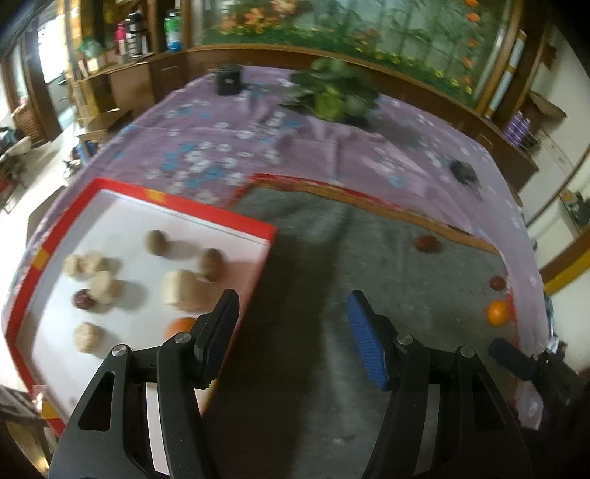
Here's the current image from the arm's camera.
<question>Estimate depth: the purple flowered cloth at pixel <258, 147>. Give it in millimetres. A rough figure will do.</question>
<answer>293</answer>
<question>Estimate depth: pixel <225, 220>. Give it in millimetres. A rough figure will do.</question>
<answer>195</answer>
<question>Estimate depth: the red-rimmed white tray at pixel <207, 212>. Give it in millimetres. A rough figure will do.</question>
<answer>195</answer>
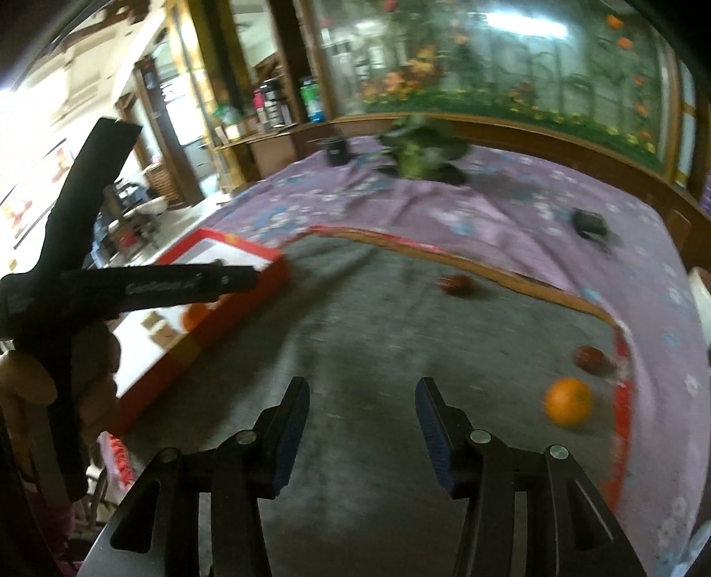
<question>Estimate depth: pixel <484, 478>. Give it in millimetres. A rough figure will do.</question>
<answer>56</answer>
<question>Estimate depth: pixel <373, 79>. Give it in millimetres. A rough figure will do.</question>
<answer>1015</answer>
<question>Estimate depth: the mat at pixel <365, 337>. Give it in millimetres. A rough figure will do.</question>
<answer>217</answer>
